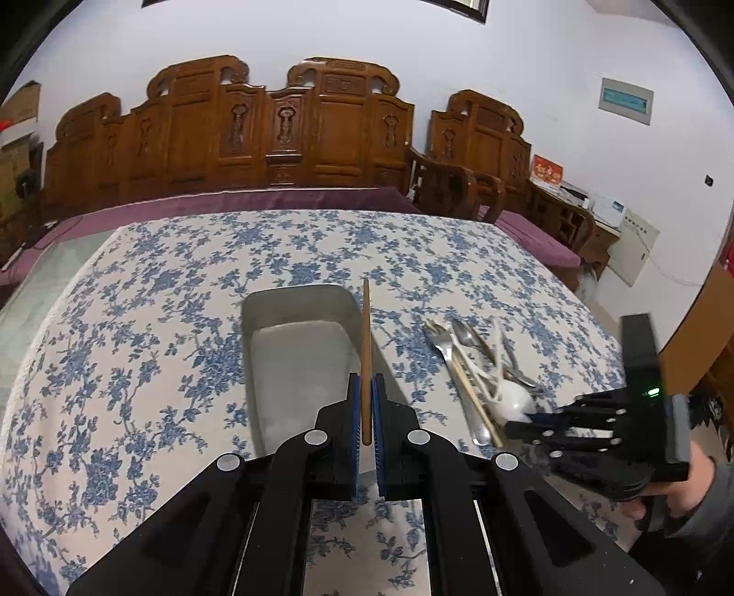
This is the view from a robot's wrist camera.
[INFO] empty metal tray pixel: (297, 289)
